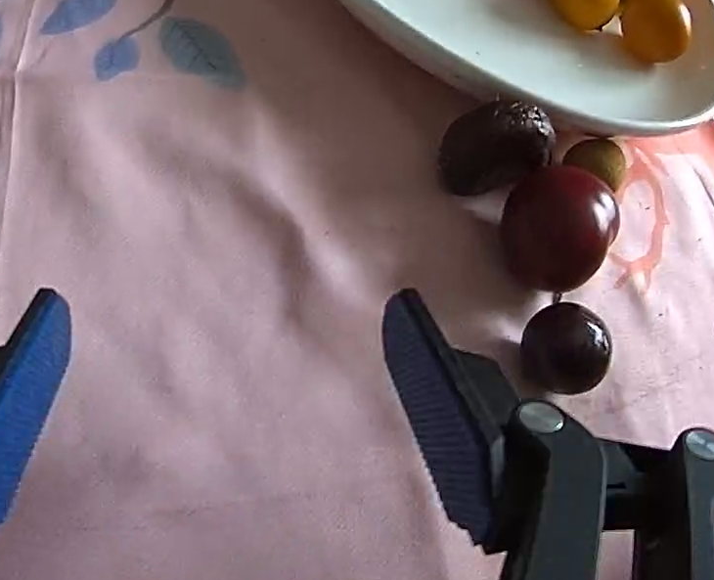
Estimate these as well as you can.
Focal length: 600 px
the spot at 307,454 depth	156 millimetres
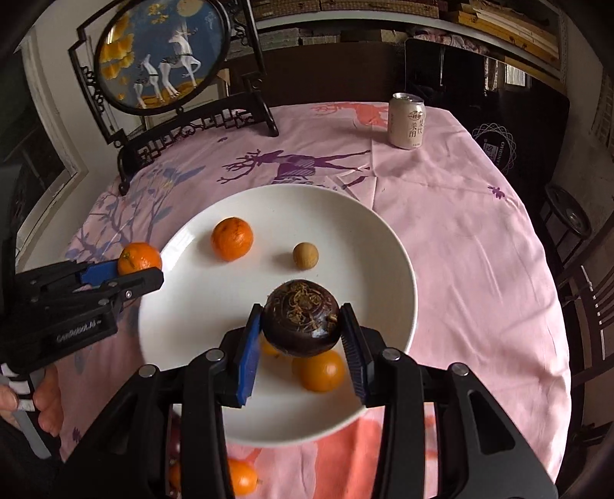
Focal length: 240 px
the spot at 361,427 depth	137 millimetres
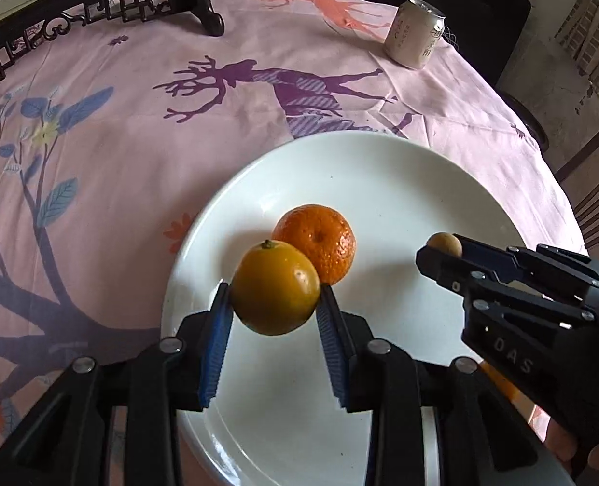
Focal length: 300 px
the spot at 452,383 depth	64 millimetres
